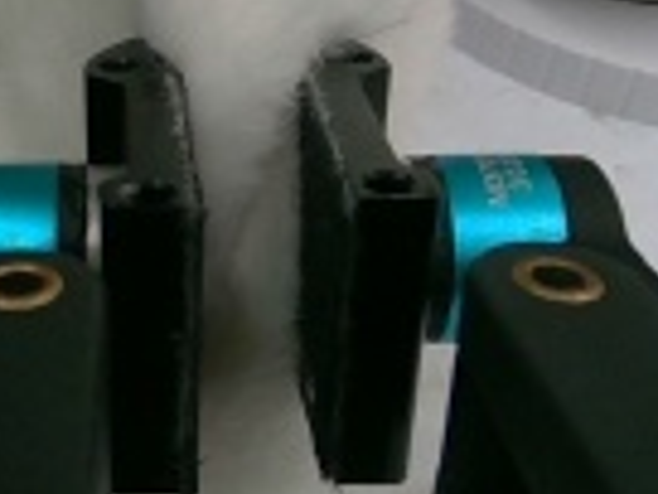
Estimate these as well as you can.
**Question:** Work out how far the spot at [239, 31] is from the spot at [510, 385]. Answer in cm. Format: JSON
**Answer:** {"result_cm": 4.7}

**Question:** Please report the distance between the lens and the spot at [171, 200]. Answer in cm. Format: JSON
**Answer:** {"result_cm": 8.6}

**Question:** Which of these two is further from the camera: the spot at [239, 31], the spot at [573, 55]? Format: JSON
**Answer:** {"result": "spot at [573, 55]"}

**Question:** how far apart the spot at [500, 254] and the spot at [7, 239]
Answer in cm. Format: JSON
**Answer:** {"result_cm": 4.0}

**Question:** what depth is the spot at [7, 239] at
Answer in cm. Format: JSON
**Answer:** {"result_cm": 8.6}

**Question:** How far is it from the spot at [612, 302] over to the spot at [573, 55]? Answer in cm. Format: JSON
**Answer:** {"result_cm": 21.1}

**Question:** So is the spot at [612, 302] further from the camera than 4 cm, would you say? Format: JSON
**Answer:** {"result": true}

